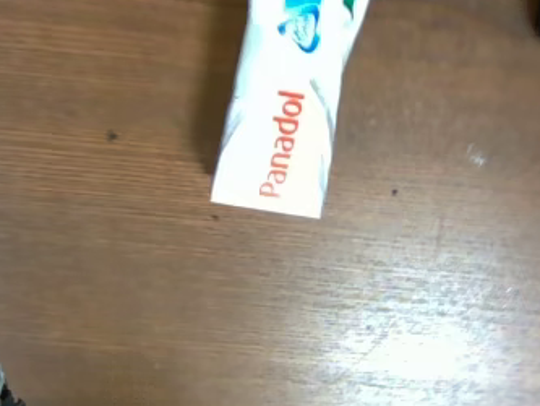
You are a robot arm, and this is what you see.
Please report the distance between the lens and pixel (351, 265).
It's roughly 10.8 in from the lens.

Find the white Panadol box and give the pixel.
(297, 57)

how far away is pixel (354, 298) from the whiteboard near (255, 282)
I can't answer that: there isn't a whiteboard in the photo.

